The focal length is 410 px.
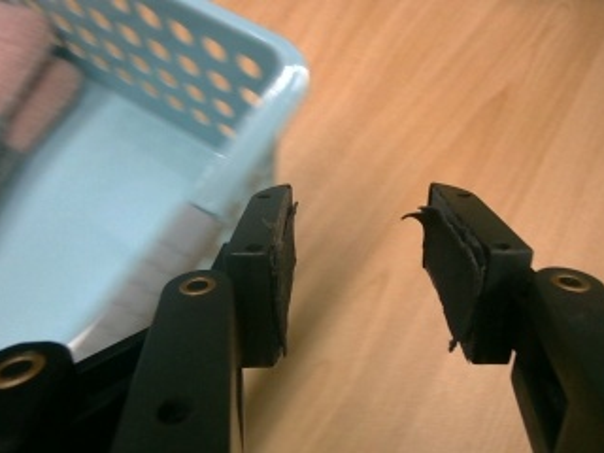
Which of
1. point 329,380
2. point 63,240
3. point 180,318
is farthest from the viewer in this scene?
point 63,240

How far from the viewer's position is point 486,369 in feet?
0.578

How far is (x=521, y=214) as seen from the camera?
208 mm

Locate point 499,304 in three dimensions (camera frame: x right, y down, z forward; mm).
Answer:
(38, 15, 76)

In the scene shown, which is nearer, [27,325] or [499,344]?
[499,344]

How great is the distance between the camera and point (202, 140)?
215 mm

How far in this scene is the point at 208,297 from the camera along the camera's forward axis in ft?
0.237

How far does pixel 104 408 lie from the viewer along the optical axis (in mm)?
66

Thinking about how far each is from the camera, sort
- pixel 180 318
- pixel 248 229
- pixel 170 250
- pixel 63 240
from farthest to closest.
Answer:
1. pixel 63 240
2. pixel 170 250
3. pixel 248 229
4. pixel 180 318

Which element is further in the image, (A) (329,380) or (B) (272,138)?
(A) (329,380)

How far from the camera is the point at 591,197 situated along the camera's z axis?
0.214 metres

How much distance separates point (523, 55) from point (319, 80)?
0.137 meters

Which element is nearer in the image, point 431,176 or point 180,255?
point 180,255

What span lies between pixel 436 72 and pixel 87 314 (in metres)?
0.228

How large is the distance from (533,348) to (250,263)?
0.053 meters

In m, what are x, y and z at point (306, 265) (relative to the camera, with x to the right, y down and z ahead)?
(0.003, 0.018, 0.193)

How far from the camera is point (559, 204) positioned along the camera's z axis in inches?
8.33

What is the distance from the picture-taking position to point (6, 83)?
0.634 feet

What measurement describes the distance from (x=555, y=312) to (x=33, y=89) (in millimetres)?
233

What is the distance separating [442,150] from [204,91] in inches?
5.05

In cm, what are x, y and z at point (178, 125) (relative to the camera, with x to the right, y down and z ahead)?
(-6.3, -5.2, 21.7)

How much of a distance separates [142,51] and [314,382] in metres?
0.160

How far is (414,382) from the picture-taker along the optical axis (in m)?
0.173
